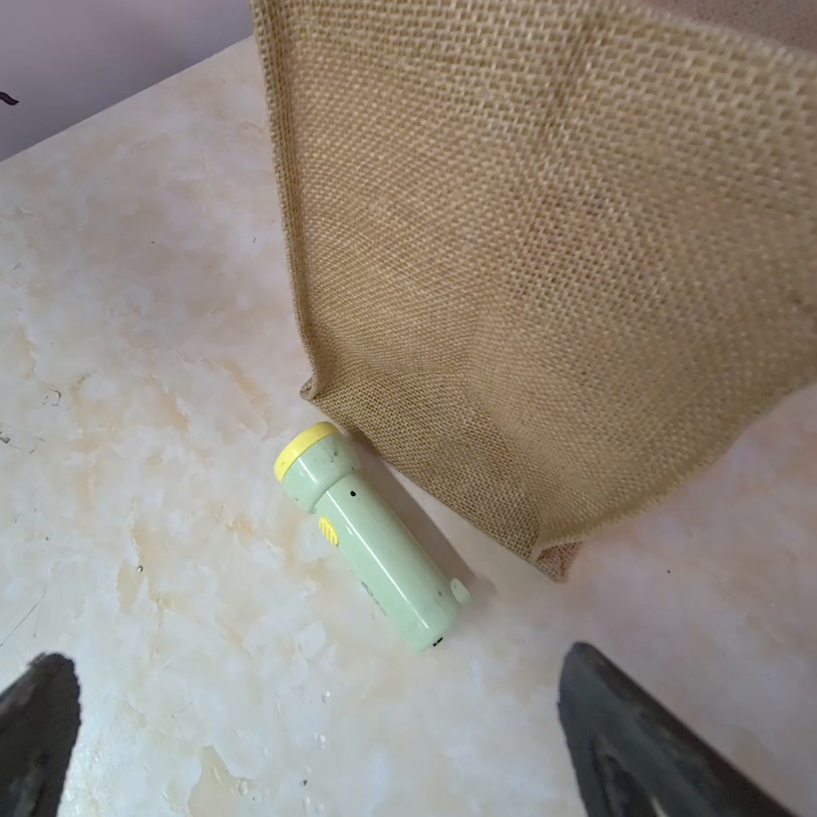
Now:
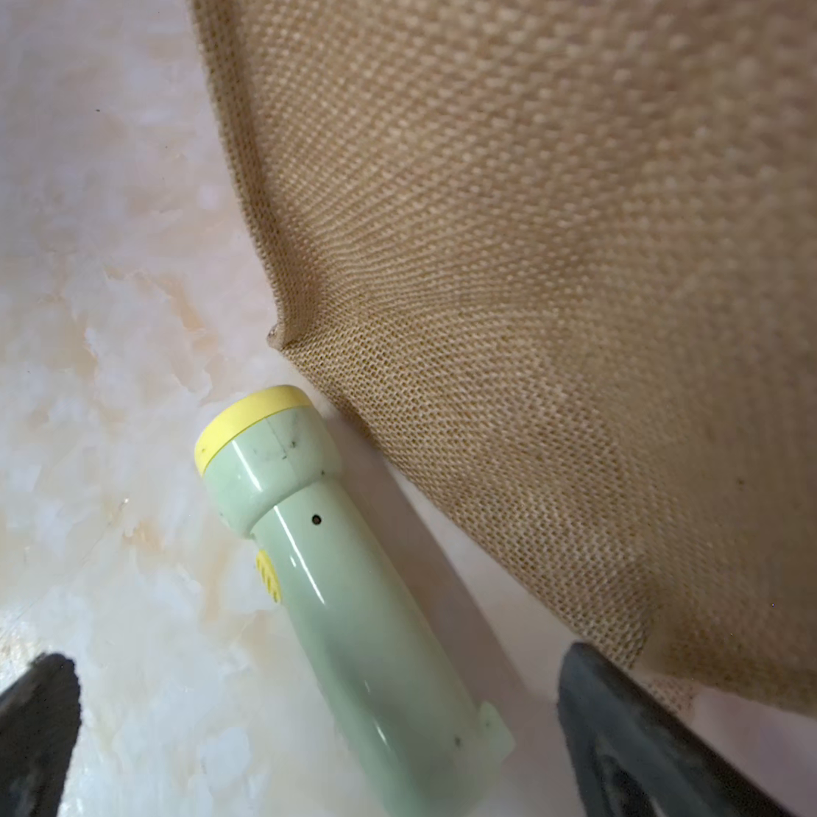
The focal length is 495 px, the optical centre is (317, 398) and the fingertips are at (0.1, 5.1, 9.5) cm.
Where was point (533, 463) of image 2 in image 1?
[466, 449]
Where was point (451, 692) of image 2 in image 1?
[435, 576]
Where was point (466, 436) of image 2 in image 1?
[429, 439]
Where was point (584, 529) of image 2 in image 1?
[496, 483]
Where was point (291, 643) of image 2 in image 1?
[342, 570]
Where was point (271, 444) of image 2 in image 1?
[324, 455]
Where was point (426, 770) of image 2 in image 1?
[425, 609]
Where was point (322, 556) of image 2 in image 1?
[359, 515]
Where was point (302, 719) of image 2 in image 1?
[354, 612]
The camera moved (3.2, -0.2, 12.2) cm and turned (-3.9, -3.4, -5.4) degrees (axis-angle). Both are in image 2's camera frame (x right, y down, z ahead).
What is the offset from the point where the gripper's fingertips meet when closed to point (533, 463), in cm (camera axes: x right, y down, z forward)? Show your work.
Match in image 1: (466, 449)
Lens distortion: small
Without the rotation = (466, 449) rotated by (3.9, 3.4, 5.4) degrees = (494, 431)
Disparity in x = 494 - 533 = -39 px
Pixels from centre = 494 - 317 = 177 px
Depth = (focal length * move right - pixels from centre * move ahead) / disparity = (495 * 3.2 - 177 * 12.2) / (-39) = (1584 - 2159.4) / (-39) = -575.4 / (-39) = 14.8 cm
Right of the camera ~ 6.5 cm
Down from the camera ~ 1.8 cm
Offset = (right, down, depth) - fingertips = (6.5, 1.8, 14.8) - (0.1, 5.1, 9.5) = (6.4, -3.3, 5.3) cm
Between the fingers? no
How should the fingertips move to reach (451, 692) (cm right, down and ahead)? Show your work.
Match in image 1: (435, 576)
Lens distortion: small
Without the rotation = (435, 576) rotated by (3.9, 3.4, 5.4) degrees = (448, 553)
Disparity in y = 553 - 692 = -139 px
Pixels from centre = 553 - 398 = 155 px
Depth = (focal length * move down - pixels from centre * move ahead) / disparity = (495 * (-0.2) - 155 * 12.2) / (-139) = (-99 - 1891) / (-139) = -1990 / (-139) = 14.3 cm
Right of the camera ~ 3.9 cm
Down from the camera ~ 7.9 cm
Offset = (right, down, depth) - fingertips = (3.9, 7.9, 14.3) - (0.1, 5.1, 9.5) = (3.8, 2.8, 4.8) cm
Between the fingers? no
